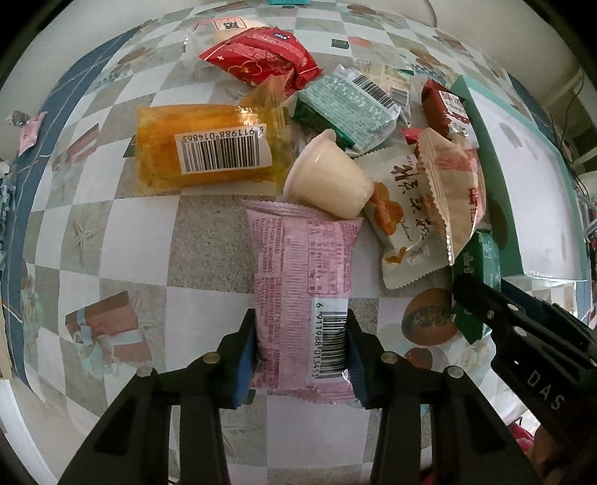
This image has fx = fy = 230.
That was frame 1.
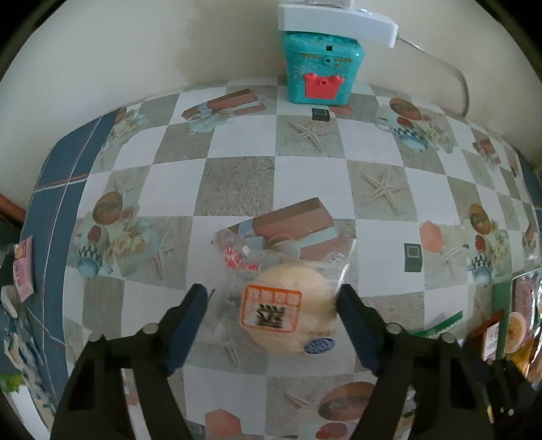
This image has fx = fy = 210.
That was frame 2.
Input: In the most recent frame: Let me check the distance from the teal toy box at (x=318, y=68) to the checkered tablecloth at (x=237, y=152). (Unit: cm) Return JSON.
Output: {"value_cm": 11.9}
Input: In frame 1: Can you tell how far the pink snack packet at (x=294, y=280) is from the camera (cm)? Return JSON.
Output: {"value_cm": 9.5}
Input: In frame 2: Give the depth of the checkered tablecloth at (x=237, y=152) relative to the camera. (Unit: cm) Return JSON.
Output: {"value_cm": 18.5}
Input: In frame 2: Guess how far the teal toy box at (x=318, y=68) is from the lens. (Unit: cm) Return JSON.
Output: {"value_cm": 15.0}
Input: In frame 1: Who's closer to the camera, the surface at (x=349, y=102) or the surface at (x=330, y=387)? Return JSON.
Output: {"value": "surface at (x=330, y=387)"}
